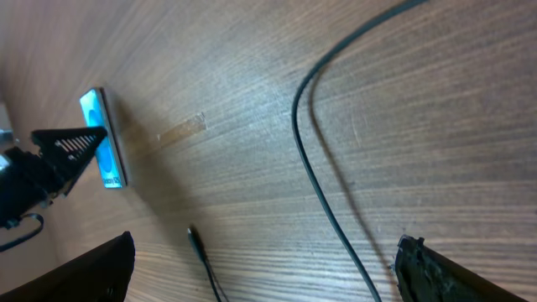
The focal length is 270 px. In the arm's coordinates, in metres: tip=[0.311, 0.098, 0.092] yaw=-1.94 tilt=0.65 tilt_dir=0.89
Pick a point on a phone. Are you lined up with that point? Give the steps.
Phone: pixel (92, 100)
Where the gripper would land if lowered vertically: (361, 173)
Gap right in the picture: about -0.378 m
Gap up in the picture: about 0.035 m
Picture right, in the arm's axes = (cos(yaw), sin(yaw)) = (cos(-1.94), sin(-1.94)) = (-0.361, -0.933)
Picture up, in the arm's axes = (-sin(yaw), cos(yaw)) = (0.933, -0.361)
Move = gap right * picture right + gap up * picture up = -0.378 * (-0.361, -0.933) + 0.035 * (0.933, -0.361) = (0.169, 0.340) m
Target = tip + move = (0.311, 0.098) + (0.169, 0.340) = (0.480, 0.438) m
Distance to move = sqrt(0.169^2 + 0.340^2) = 0.380 m
Lined up (within 0.02 m)? 0.380 >= 0.02, so no
